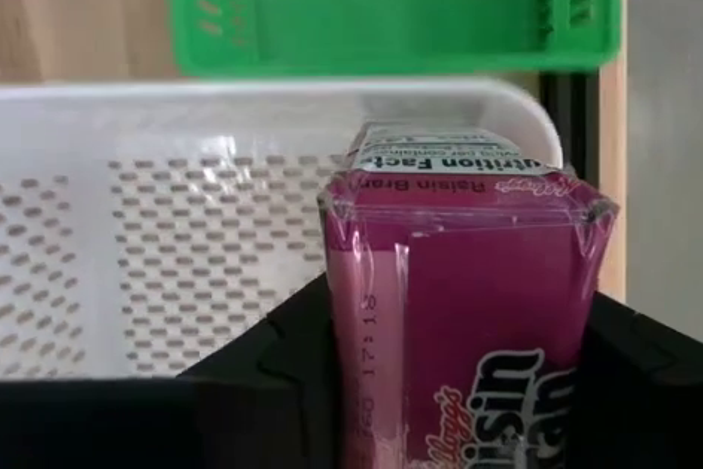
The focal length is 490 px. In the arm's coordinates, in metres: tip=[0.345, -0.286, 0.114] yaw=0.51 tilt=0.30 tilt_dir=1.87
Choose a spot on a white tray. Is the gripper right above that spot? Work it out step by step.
White tray: at (119, 231)
Spot straight below the gripper: (446, 282)
Offset right in the picture ≈ -0.131 m
Offset up in the picture ≈ -0.002 m
Picture right, in the arm's axes = (cos(yaw), sin(yaw)) = (cos(0.51), sin(0.51)) = (0.873, 0.488)
Picture up, in the arm's axes = (-sin(yaw), cos(yaw)) = (-0.488, 0.873)
Move = offset right × picture right + offset up × picture up = -0.131 × (0.873, 0.488) + (-0.002) × (-0.488, 0.873) = (-0.113, -0.066) m
Goal = tip + move = (0.345, -0.286) + (-0.113, -0.066) = (0.232, -0.352) m
Distance to move = √((-0.113)² + (-0.066)²) = 0.131 m
Lined up (within 0.02 m)? 0.131 ≥ 0.02, so no
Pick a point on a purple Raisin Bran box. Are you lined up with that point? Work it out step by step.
Purple Raisin Bran box: at (462, 322)
Spot straight below the gripper: (446, 282)
Offset right in the picture ≈ -0.004 m
Offset up in the picture ≈ 0.005 m, ignoring height (the point only appears below the landing spot because of the viewpoint)
Picture right, in the arm's axes = (cos(yaw), sin(yaw)) = (cos(0.51), sin(0.51)) = (0.873, 0.488)
Picture up, in the arm's axes = (-sin(yaw), cos(yaw)) = (-0.488, 0.873)
Move = offset right × picture right + offset up × picture up = -0.004 × (0.873, 0.488) + 0.005 × (-0.488, 0.873) = (-0.006, 0.002) m
Goal = tip + move = (0.345, -0.286) + (-0.006, 0.002) = (0.339, -0.284) m
Distance to move = √((-0.006)² + 0.002²) = 0.006 m
Lined up (within 0.02 m)? 0.006 < 0.02, so yes
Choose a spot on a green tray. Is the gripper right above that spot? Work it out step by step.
Green tray: at (387, 0)
Spot straight below the gripper: (446, 282)
Offset right in the picture ≈ -0.009 m
Offset up in the picture ≈ 0.100 m
Picture right, in the arm's axes = (cos(yaw), sin(yaw)) = (cos(0.51), sin(0.51)) = (0.873, 0.488)
Picture up, in the arm's axes = (-sin(yaw), cos(yaw)) = (-0.488, 0.873)
Move = offset right × picture right + offset up × picture up = -0.009 × (0.873, 0.488) + 0.100 × (-0.488, 0.873) = (-0.057, 0.083) m
Goal = tip + move = (0.345, -0.286) + (-0.057, 0.083) = (0.288, -0.203) m
Distance to move = √((-0.057)² + 0.083²) = 0.101 m
Lined up (within 0.02 m)? 0.101 ≥ 0.02, so no
